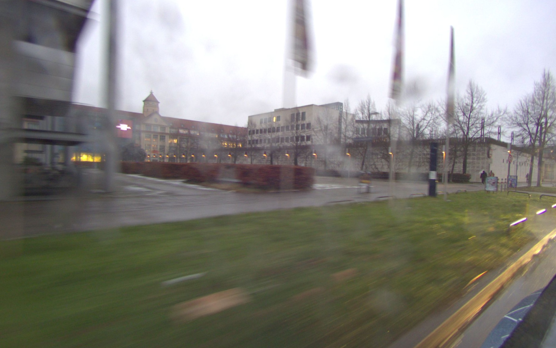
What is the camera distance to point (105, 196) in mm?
10852

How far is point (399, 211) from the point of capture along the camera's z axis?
9.51m

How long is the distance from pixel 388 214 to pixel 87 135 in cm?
1032

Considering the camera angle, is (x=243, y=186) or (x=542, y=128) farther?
(x=542, y=128)

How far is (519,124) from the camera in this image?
28235 mm

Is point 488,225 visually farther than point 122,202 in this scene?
No

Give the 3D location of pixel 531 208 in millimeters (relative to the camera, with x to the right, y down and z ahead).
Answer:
(9266, 1220, 10809)

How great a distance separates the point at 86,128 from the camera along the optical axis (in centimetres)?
1046

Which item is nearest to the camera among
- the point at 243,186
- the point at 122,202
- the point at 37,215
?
the point at 37,215

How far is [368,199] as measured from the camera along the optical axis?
12.2 metres

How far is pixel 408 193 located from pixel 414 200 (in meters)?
4.44

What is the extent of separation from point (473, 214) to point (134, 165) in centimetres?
2839

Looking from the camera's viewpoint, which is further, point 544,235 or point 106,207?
point 106,207

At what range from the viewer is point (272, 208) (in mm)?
9886

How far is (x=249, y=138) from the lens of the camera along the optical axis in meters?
72.7

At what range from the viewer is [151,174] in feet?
82.9

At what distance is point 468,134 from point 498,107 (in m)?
4.28

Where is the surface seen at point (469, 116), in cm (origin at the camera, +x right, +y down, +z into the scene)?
(2198, -634, 3376)

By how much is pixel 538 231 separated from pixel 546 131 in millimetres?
28867

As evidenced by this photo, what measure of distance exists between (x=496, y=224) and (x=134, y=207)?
394 inches

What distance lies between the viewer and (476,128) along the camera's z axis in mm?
37978

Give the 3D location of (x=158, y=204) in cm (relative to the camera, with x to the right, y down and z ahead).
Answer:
(-391, 97, 968)

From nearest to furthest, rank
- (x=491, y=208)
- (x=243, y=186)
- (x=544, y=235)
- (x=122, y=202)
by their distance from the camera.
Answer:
(x=544, y=235)
(x=122, y=202)
(x=491, y=208)
(x=243, y=186)
